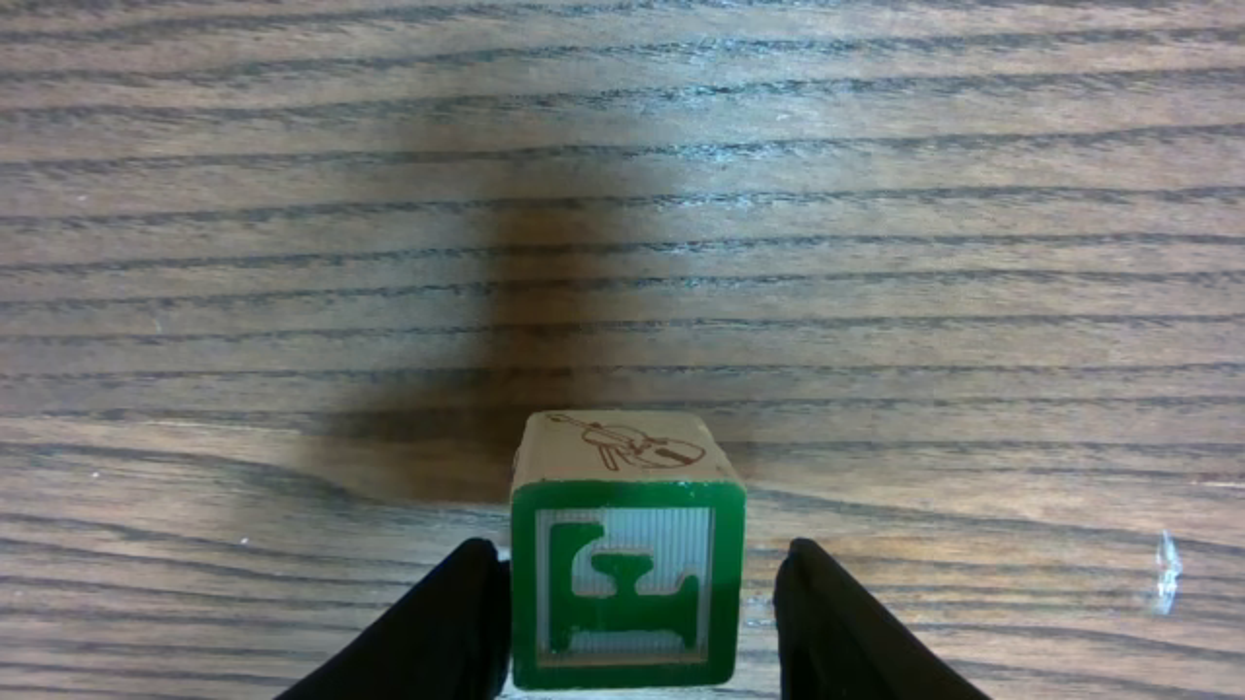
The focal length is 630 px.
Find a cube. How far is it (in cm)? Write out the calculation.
Position in the image: (629, 498)
Edges: (512, 550), (742, 550)
Size in the image = 742 - 512 = 230 px
Real size ≈ 2.9 cm
Distance = focal length × real size / size in the image = 630 × 2.9 / 230 = 7.9 cm
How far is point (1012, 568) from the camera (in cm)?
12.0
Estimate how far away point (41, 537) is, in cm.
10.6
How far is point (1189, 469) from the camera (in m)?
0.118
